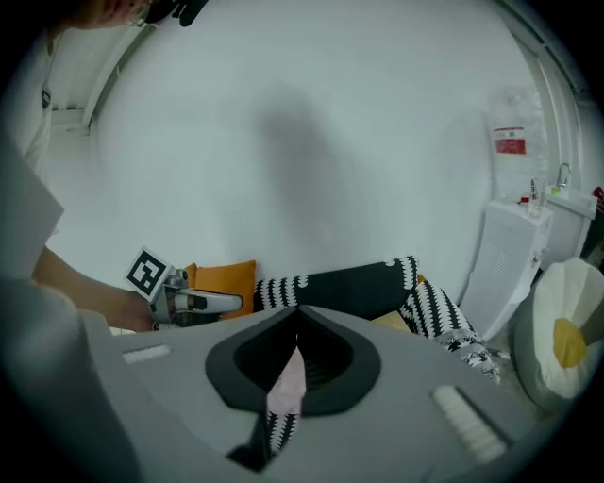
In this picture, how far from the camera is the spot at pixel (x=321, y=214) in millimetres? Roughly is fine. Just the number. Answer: 607
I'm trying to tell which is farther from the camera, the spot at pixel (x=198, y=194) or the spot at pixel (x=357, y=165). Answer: spot at pixel (x=198, y=194)
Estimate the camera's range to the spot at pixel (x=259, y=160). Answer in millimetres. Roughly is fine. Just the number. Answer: 565
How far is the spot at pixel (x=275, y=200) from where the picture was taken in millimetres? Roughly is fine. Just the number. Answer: 617
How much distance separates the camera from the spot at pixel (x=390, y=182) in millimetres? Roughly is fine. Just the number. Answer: 523
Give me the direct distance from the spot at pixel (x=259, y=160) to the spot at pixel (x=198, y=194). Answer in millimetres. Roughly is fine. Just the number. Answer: 386
